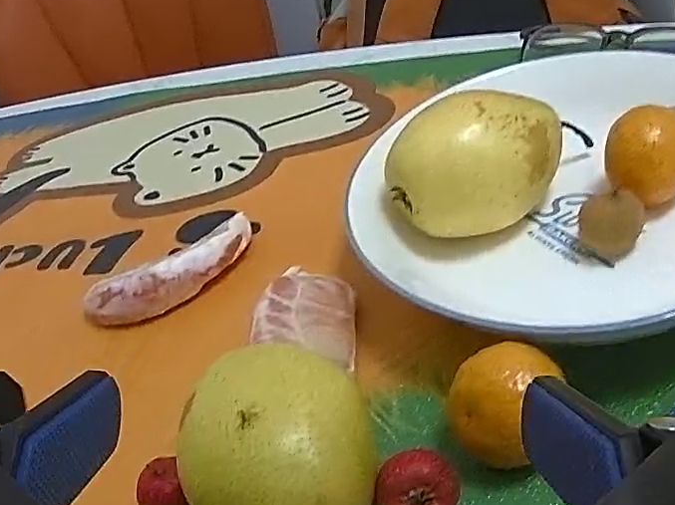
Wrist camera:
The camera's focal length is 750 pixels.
### For someone looking through this camera's viewfinder, is the yellow pear on their right or left?
Right.

### If the robot clears objects from right to left in the image, which does it pick first, the orange mandarin at pixel (650,149) or the yellow pear?
The orange mandarin.

### Measuring sideways from the orange mandarin at pixel (650,149), which edge of the frame, left or right, could a ruler reach only in the longest distance?
Left.

